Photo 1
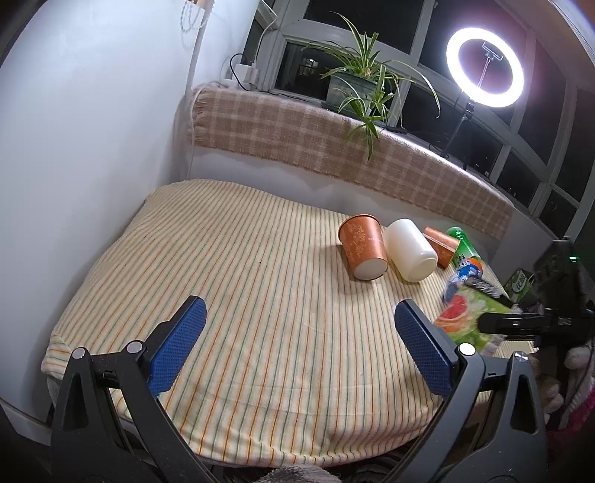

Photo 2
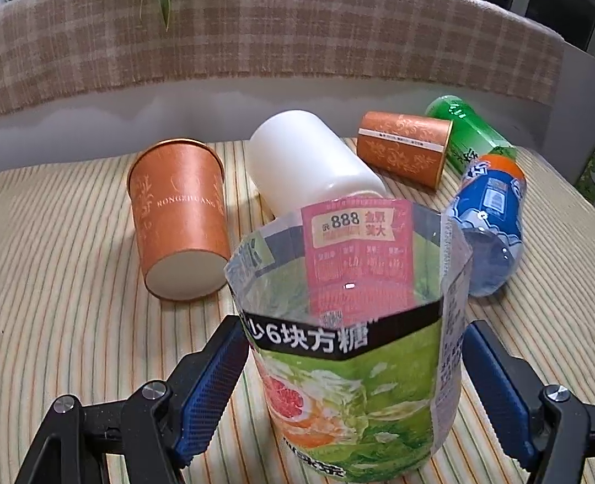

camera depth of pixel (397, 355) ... 0.078 meters
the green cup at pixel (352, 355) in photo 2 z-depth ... 0.077 meters
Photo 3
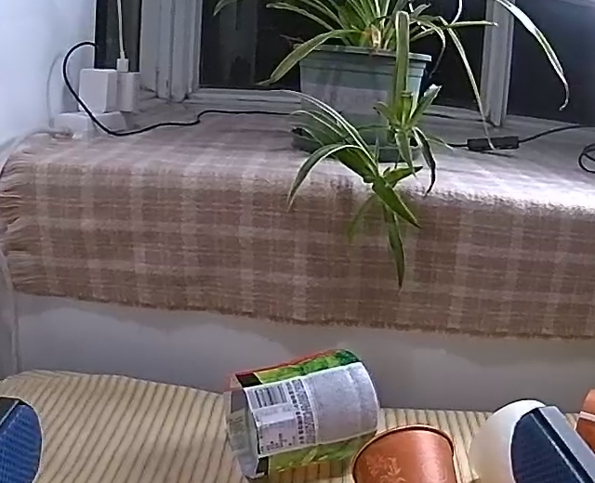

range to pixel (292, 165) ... 0.523 meters
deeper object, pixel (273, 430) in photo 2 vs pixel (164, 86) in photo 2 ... pixel (164, 86) in photo 2
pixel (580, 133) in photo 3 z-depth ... 1.162 meters
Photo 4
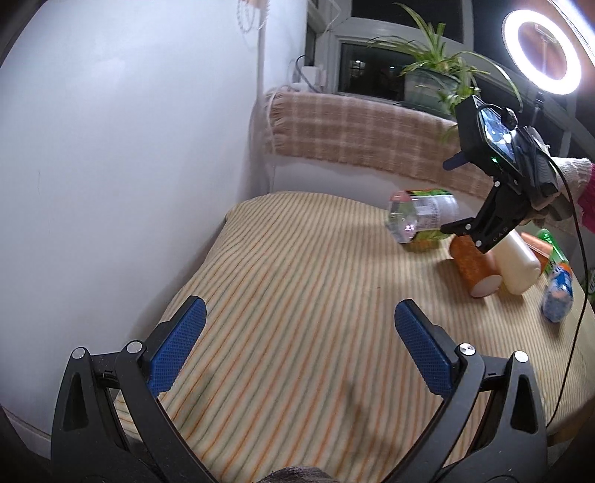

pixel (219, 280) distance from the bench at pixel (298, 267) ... 0.094 meters
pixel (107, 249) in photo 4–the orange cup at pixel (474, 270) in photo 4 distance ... 0.430 meters
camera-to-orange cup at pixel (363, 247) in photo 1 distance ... 0.312 meters
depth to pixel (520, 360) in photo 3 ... 0.527 meters
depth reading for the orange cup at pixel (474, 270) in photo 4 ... 0.225 meters
